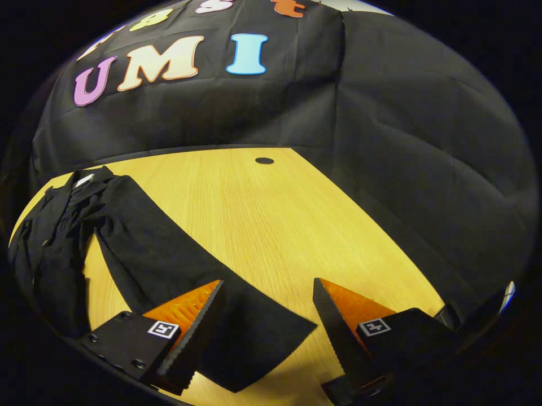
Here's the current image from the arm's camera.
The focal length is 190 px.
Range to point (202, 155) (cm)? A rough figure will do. 53 cm
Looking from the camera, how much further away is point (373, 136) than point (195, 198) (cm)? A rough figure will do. 35 cm
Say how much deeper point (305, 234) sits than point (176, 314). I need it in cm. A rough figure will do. 18 cm
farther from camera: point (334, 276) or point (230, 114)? point (230, 114)
